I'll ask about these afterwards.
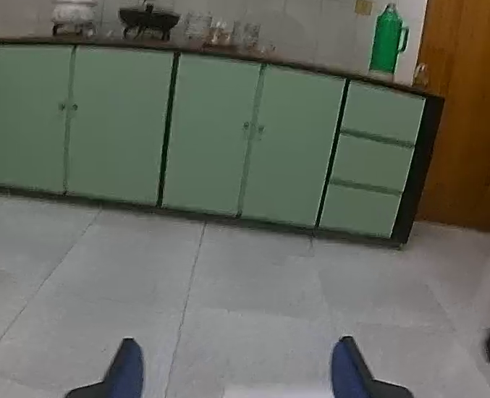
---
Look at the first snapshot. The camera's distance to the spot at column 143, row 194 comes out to 2.0 m.
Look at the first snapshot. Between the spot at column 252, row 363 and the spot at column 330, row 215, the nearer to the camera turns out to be the spot at column 252, row 363.
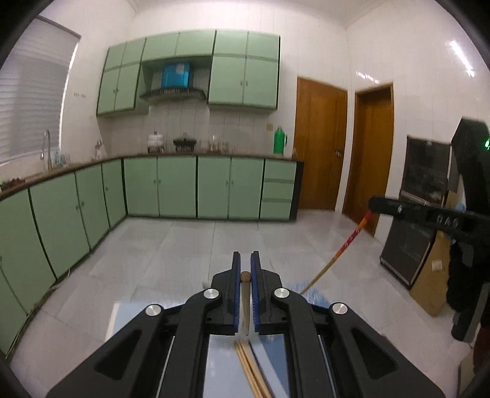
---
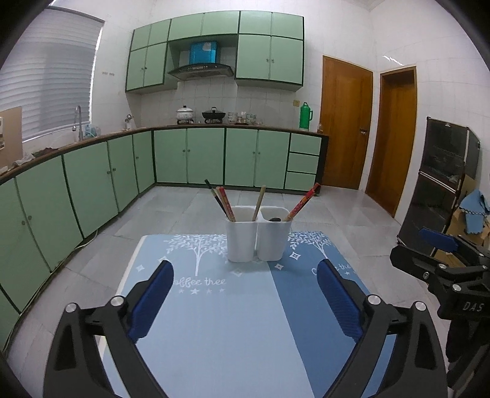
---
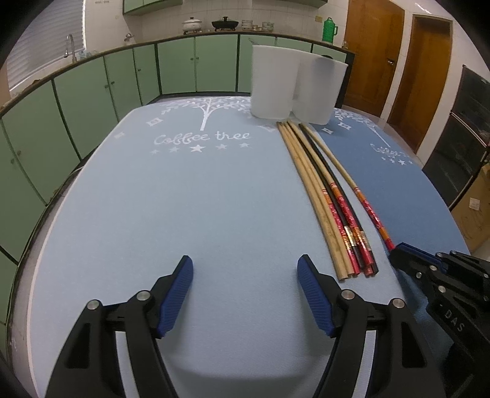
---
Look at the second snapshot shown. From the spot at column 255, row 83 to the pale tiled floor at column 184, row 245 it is 1.9 m.
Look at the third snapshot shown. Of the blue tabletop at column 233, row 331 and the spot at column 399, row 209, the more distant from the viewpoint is the spot at column 399, row 209.
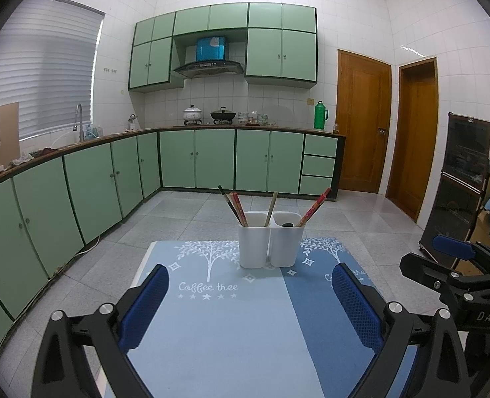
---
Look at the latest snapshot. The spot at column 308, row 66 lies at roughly 1.8 m from the camera.
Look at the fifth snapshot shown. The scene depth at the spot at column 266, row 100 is 2.4 m.
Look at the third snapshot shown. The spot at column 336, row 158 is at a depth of 2.6 m.
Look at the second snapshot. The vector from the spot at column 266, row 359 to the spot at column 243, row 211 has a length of 1.9 m.
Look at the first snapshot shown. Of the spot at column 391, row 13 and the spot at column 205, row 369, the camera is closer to the spot at column 205, row 369.
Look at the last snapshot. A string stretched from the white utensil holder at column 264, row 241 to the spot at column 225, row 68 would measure 2.2 m.
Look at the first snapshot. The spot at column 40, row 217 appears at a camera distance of 1.8 m.
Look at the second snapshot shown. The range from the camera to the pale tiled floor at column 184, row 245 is 1.6 m.
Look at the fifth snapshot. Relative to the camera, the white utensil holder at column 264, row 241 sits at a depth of 0.4 m.
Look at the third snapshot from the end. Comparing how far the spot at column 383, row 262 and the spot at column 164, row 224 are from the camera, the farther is the spot at column 164, row 224.
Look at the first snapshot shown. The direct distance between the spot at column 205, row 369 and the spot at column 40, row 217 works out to 1.1 m.
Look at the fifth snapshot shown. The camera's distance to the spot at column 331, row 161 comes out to 2.1 m.
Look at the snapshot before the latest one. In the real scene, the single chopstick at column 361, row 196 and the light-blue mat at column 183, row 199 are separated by 0.2 m, point to point.
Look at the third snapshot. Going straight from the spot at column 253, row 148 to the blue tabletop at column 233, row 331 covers 2.0 m.
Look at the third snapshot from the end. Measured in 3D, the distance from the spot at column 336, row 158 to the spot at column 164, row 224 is 2.5 m.
